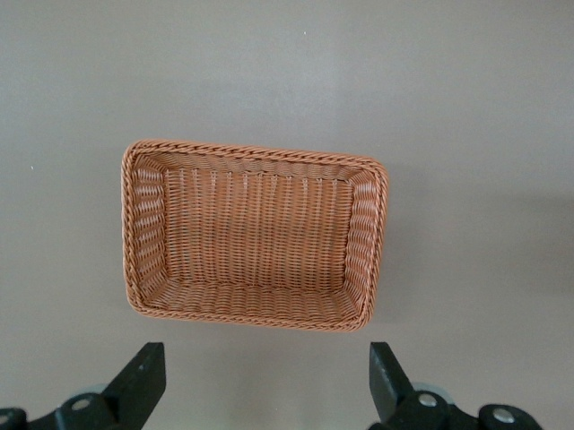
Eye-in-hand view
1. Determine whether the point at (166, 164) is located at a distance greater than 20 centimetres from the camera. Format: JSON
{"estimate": true}
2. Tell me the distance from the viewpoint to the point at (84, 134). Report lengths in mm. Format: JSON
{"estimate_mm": 490}
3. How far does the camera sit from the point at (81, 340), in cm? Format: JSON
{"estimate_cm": 55.2}
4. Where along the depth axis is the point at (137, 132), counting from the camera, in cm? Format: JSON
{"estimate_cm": 49.0}
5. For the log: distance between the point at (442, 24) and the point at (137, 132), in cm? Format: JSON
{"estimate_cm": 44.3}
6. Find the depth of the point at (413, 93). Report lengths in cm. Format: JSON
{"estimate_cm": 47.9}
